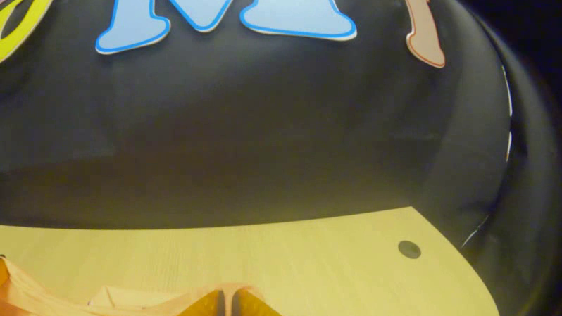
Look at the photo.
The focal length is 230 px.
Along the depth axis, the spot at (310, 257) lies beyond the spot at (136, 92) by 84 millimeters.
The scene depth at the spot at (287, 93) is 298 millimeters.
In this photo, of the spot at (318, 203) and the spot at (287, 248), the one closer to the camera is the spot at (287, 248).
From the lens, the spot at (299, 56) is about 278 millimeters away.
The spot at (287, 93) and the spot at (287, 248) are 267 millimeters apart.
